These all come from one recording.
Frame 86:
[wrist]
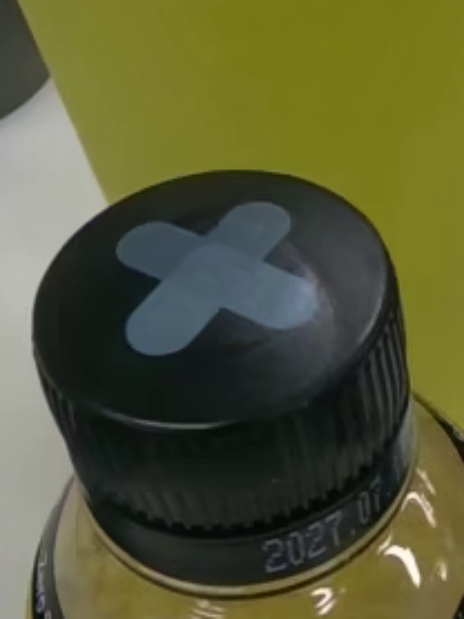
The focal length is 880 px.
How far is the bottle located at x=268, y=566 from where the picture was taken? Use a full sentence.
From the lens, the bottle located at x=268, y=566 is about 3 inches away.
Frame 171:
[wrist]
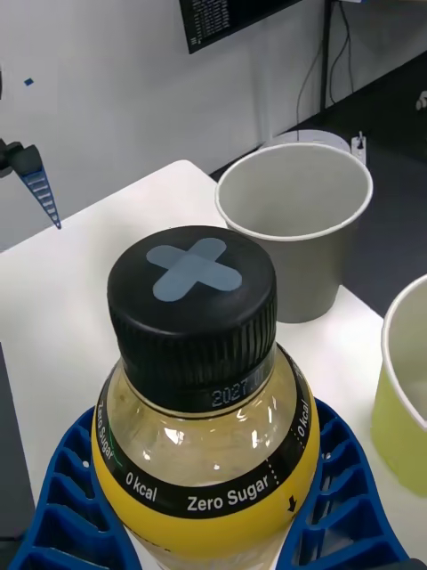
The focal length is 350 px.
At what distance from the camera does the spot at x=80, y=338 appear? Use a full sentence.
The distance from the camera to the spot at x=80, y=338 is 26 inches.
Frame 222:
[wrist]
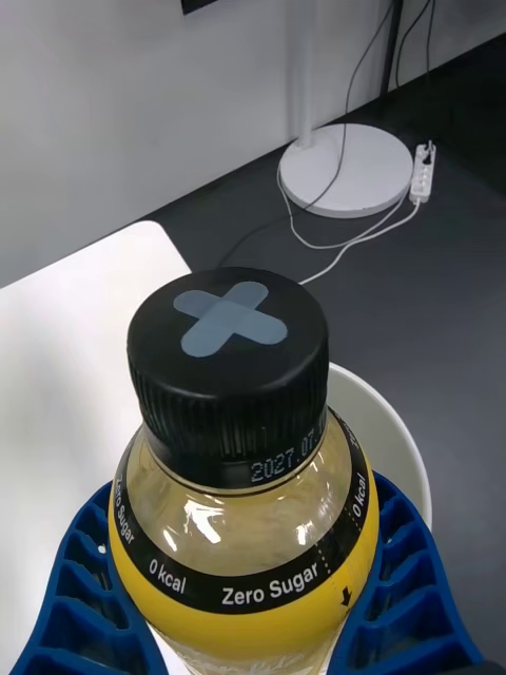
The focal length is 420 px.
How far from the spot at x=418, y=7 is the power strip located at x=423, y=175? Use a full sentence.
Going straight from the power strip located at x=423, y=175 to the spot at x=418, y=7 covers 30 inches.
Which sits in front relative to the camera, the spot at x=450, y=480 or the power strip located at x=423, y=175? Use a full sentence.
In the depth comparison of the spot at x=450, y=480 and the power strip located at x=423, y=175, the closer one is the spot at x=450, y=480.
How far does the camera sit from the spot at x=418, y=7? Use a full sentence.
The distance from the camera to the spot at x=418, y=7 is 70 inches.
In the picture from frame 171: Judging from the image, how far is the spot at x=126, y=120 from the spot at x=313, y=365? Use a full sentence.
The spot at x=126, y=120 and the spot at x=313, y=365 are 62 inches apart.
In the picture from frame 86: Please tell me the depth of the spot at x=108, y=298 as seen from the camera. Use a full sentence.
The camera sees the spot at x=108, y=298 at a depth of 3 inches.
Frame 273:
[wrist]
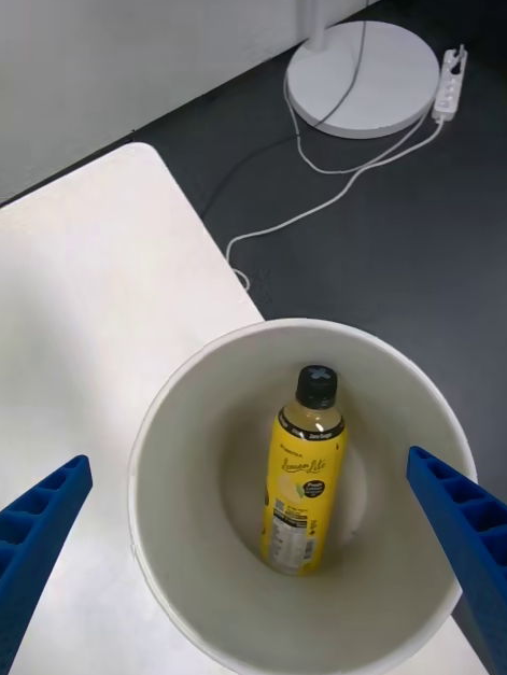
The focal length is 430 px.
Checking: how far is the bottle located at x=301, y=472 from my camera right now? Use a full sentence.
Relative to the camera, the bottle located at x=301, y=472 sits at a depth of 13 inches.
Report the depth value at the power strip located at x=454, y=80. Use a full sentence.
The power strip located at x=454, y=80 lies at roughly 62 inches from the camera.
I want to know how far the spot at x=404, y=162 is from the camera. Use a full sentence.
In camera coordinates, the spot at x=404, y=162 has a depth of 59 inches.
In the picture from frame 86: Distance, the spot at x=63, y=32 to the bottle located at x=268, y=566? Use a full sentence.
Measured point to point, the spot at x=63, y=32 and the bottle located at x=268, y=566 are 6 inches apart.
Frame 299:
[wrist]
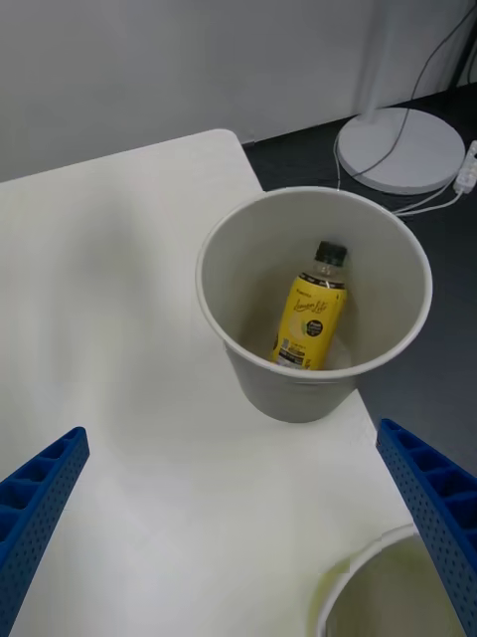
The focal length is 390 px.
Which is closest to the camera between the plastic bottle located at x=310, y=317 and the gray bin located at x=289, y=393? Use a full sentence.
Out of the plastic bottle located at x=310, y=317 and the gray bin located at x=289, y=393, closest to the camera is the gray bin.
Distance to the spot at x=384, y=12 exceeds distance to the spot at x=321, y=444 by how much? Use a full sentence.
The distance from the camera to the spot at x=384, y=12 exceeds that to the spot at x=321, y=444 by 43 inches.
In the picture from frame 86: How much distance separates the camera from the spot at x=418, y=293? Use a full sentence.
In camera coordinates, the spot at x=418, y=293 has a depth of 9 inches.
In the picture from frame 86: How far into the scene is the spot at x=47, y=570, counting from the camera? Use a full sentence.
Seen from the camera, the spot at x=47, y=570 lies at a depth of 4 inches.
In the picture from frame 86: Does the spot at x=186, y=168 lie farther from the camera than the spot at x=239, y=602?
Yes.
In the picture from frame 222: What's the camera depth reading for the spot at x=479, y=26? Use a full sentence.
In camera coordinates, the spot at x=479, y=26 has a depth of 82 inches.
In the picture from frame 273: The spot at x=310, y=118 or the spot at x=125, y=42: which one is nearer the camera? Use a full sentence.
Checking the spot at x=310, y=118 against the spot at x=125, y=42, the one with less depth is the spot at x=125, y=42.
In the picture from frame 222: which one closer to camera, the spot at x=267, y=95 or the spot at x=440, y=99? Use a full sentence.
The spot at x=267, y=95 and the spot at x=440, y=99 differ in depth, and the closer of them is the spot at x=267, y=95.
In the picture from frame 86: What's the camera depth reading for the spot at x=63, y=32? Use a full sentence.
Along the camera's viewing axis, the spot at x=63, y=32 is 8 inches out.
